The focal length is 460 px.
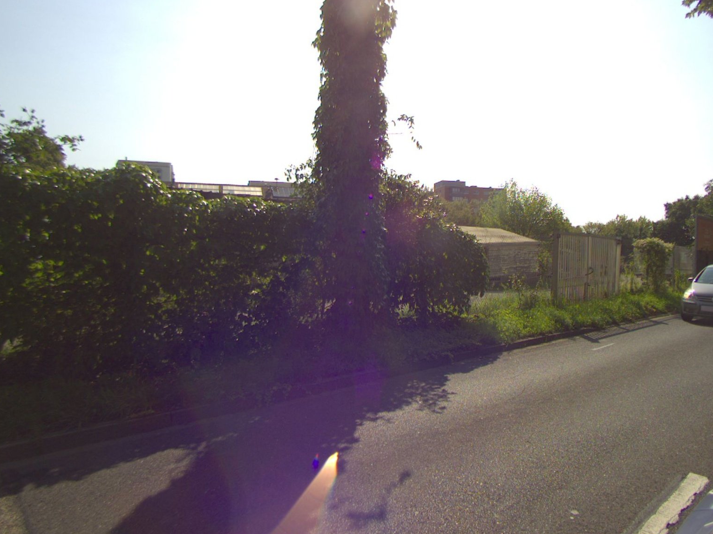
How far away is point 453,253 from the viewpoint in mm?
8996

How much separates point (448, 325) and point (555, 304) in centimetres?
448

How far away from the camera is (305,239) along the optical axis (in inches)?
259

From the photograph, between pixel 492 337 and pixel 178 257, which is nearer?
pixel 178 257

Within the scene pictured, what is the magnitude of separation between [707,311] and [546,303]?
4365 millimetres

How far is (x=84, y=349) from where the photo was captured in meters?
4.92

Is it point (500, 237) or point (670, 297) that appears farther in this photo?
point (500, 237)

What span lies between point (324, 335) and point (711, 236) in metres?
23.0

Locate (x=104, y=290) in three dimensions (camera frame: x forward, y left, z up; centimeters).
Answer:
(497, 272, -25)

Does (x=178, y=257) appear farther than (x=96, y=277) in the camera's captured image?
Yes

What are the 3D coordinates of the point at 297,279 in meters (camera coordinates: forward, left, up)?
(7.02, 0.90, -0.18)

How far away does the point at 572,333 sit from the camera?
32.1 ft

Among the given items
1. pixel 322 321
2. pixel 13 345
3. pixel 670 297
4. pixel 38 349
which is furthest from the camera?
pixel 670 297

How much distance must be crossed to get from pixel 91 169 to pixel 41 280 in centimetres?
5238

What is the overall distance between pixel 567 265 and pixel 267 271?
30.3ft

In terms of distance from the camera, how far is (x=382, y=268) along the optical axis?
7.66 metres

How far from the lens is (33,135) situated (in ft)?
14.4

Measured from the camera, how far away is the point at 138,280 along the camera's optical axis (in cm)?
502

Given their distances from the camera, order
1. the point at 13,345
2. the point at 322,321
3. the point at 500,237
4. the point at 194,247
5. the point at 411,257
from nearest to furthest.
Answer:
the point at 13,345 < the point at 194,247 < the point at 322,321 < the point at 411,257 < the point at 500,237

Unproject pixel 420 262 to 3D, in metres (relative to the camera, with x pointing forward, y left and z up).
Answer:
(8.64, -1.20, 0.08)

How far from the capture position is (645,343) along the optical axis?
8847 mm

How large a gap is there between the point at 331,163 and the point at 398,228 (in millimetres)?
1886

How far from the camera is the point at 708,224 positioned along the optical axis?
21454 millimetres
